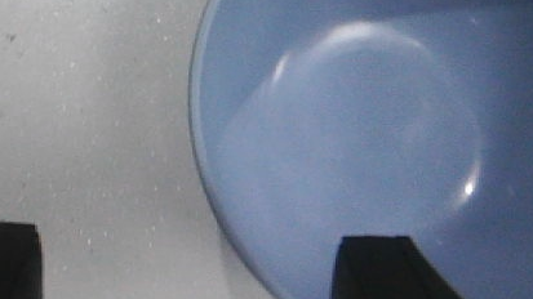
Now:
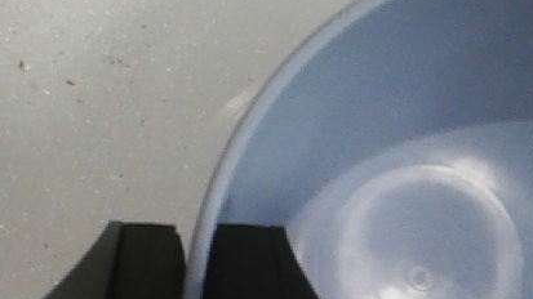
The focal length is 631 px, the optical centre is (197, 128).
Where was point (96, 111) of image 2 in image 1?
[115, 20]
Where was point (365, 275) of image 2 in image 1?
[311, 133]
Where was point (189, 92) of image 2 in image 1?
[182, 7]
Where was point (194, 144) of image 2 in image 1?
[186, 44]
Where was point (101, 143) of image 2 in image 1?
[119, 43]
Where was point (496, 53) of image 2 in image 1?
out of view
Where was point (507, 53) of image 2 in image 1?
out of view
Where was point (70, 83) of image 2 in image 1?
[96, 0]
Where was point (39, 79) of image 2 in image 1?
out of view
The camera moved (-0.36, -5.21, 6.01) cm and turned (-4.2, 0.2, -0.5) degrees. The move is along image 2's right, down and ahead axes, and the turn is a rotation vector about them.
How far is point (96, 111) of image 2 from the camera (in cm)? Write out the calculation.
Same point in image 1: (115, 20)
Lens distortion: small
With the camera's turn undone = (115, 20) rotated by (4.2, -0.2, 0.5) degrees = (113, -29)
Shift in y = -29 - 111 = -140 px
Pixels from centre = -29 - 128 = -157 px
Depth = (focal length · move down - pixels from centre · move ahead) / shift = (631 · (-5.21) - (-157) · 6.01) / (-140) = (-3287.51 - (-943.57)) / (-140) = -2343.94 / (-140) = 16.7 cm
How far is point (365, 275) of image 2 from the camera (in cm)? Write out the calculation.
Same point in image 1: (311, 133)
Lens distortion: small
With the camera's turn undone = (311, 133) rotated by (4.2, -0.2, 0.5) degrees = (309, 88)
Shift in y = 88 - 275 = -187 px
Pixels from centre = 88 - 128 = -40 px
Depth = (focal length · move down - pixels from centre · move ahead) / shift = (631 · (-5.21) - (-40) · 6.01) / (-187) = (-3287.51 - (-240.4)) / (-187) = -3047.11 / (-187) = 16.3 cm
